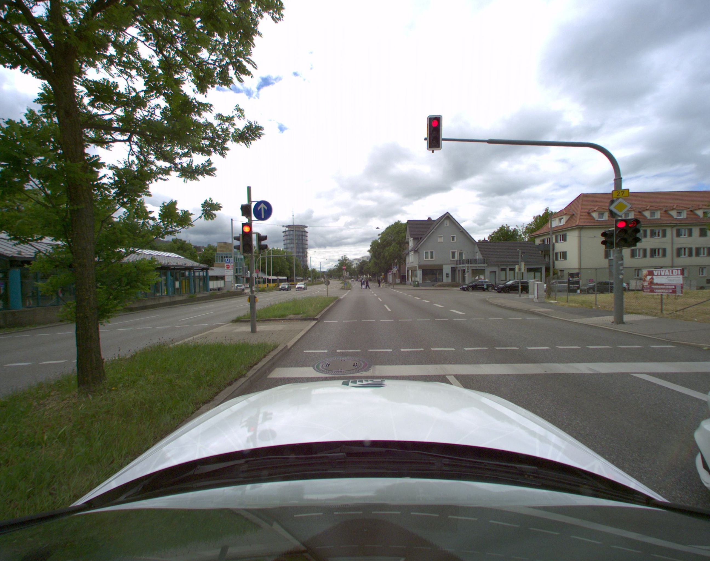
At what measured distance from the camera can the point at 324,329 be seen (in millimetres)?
8412

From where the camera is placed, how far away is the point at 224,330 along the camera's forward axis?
831cm

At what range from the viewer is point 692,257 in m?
39.5

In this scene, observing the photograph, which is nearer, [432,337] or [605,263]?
[432,337]

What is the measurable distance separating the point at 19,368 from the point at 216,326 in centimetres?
438

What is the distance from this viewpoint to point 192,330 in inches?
342

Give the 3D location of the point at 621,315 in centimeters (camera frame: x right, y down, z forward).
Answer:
(918, 128, 934)

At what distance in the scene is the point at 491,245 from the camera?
42233mm

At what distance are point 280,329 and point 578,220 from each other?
160 ft

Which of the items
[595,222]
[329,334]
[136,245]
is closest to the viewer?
[136,245]

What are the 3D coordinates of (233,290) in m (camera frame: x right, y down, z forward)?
(-16.14, 1.50, 34.00)

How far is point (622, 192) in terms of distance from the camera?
26.9 feet

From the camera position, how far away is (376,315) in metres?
11.3

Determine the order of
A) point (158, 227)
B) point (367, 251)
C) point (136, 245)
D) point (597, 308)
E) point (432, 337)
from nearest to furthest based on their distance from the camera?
1. point (136, 245)
2. point (158, 227)
3. point (432, 337)
4. point (597, 308)
5. point (367, 251)

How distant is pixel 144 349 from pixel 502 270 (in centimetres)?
4791

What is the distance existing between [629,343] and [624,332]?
151cm

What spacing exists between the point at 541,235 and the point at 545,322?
4716 centimetres

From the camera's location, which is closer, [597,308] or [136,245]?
[136,245]

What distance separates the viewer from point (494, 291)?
32076 millimetres

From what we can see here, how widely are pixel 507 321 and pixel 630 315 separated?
4280mm

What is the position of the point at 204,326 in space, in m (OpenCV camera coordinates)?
(-5.54, 1.66, 9.47)

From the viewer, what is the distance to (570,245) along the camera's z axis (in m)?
41.1

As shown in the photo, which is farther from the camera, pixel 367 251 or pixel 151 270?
pixel 367 251
